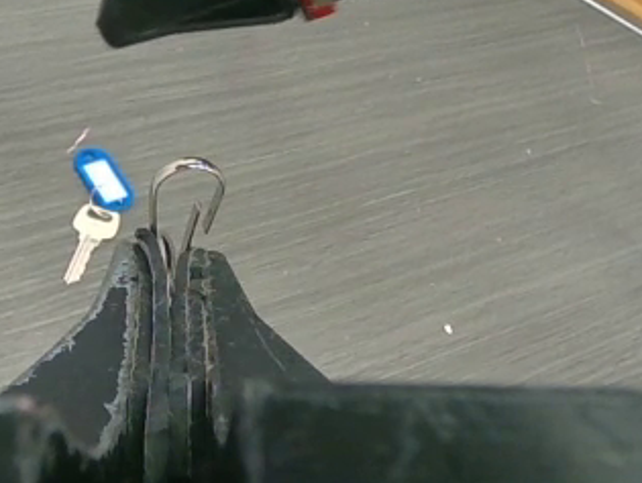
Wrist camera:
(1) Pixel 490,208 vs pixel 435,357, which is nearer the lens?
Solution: pixel 435,357
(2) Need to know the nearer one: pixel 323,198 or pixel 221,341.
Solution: pixel 221,341
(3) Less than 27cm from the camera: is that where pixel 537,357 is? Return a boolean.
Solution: False
